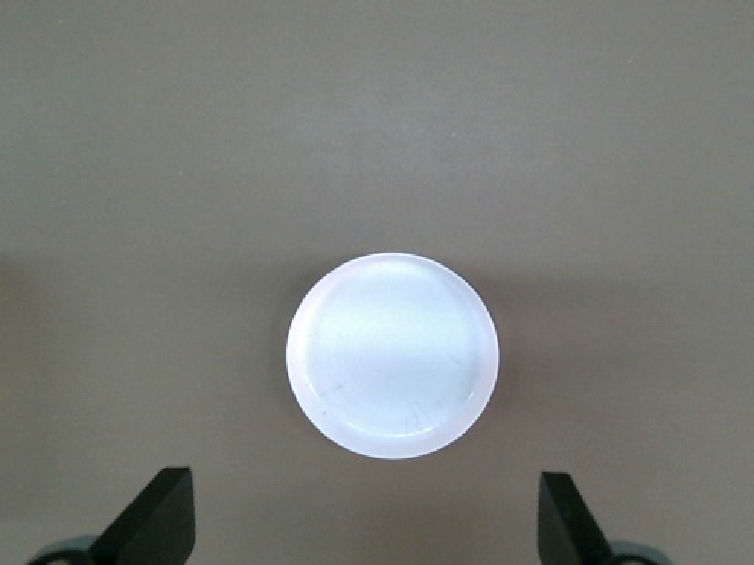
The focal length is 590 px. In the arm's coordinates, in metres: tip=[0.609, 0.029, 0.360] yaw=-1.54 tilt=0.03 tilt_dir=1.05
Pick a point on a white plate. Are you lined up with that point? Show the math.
White plate: pixel (392, 337)
Where the gripper would land: (406, 299)
Offset right in the image ≈ -0.013 m
Offset up in the image ≈ -0.035 m
Image right, in the arm's axes = (cos(yaw), sin(yaw)) = (cos(-1.54), sin(-1.54)) = (0.031, -1.000)
Image up, in the arm's axes = (-sin(yaw), cos(yaw)) = (1.000, 0.031)
Move = offset right * image right + offset up * image up = -0.013 * (0.031, -1.000) + (-0.035) * (1.000, 0.031) = (-0.035, 0.012) m
Goal = tip + move = (0.609, 0.029) + (-0.035, 0.012) = (0.574, 0.041) m
Length of the move = sqrt((-0.035)^2 + 0.012^2) = 0.037 m
Lined up (within 0.02 m)? 0.037 >= 0.02, so no
